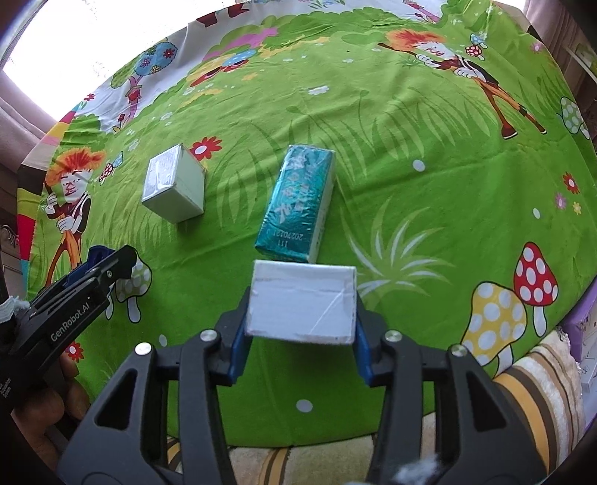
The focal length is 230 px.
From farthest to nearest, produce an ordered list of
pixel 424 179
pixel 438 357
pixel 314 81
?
pixel 314 81, pixel 424 179, pixel 438 357

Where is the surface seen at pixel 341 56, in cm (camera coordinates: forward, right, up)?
(21.7, 4.8, 21.3)

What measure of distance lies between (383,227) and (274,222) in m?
0.068

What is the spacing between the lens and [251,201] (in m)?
0.163

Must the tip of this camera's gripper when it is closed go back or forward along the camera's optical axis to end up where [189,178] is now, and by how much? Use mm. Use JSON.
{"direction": "forward", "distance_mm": 24}

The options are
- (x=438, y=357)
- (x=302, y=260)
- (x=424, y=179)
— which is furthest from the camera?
(x=424, y=179)

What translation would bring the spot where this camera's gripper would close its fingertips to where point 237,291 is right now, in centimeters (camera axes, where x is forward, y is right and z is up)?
(1.2, -4.3, -0.2)

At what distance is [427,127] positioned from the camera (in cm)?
15.8

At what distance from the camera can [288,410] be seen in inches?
4.28

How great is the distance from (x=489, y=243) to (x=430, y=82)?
18.0 cm

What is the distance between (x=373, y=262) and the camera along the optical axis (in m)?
0.132

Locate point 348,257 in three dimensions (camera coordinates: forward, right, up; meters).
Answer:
(0.136, 0.028, -0.015)

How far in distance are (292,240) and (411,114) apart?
0.154 metres

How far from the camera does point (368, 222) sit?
0.141 metres

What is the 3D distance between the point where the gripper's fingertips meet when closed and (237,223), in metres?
0.070

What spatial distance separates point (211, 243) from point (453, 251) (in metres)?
0.165

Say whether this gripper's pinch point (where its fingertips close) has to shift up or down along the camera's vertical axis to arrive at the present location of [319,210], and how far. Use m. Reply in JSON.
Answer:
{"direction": "up", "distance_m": 0.048}

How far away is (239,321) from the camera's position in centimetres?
8.6

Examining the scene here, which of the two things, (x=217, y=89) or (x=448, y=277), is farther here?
(x=217, y=89)

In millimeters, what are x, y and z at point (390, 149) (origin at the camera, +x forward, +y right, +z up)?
(156, 66, 63)

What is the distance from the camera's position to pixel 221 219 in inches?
6.40

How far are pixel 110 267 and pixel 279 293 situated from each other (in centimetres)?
13.7

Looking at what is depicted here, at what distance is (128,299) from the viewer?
0.507 feet

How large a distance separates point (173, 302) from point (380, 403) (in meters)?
0.156

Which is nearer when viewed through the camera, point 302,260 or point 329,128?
point 302,260

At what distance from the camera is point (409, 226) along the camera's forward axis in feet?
0.442

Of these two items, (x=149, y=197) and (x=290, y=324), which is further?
(x=149, y=197)
